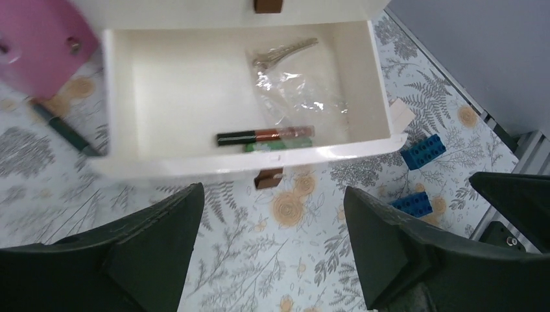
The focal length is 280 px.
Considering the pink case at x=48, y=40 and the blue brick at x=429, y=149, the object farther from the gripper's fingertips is the blue brick.
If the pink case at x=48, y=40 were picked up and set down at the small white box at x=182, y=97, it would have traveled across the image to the right.
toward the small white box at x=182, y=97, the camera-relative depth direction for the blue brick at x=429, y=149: closer
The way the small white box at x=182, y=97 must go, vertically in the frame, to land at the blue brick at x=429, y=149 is down.
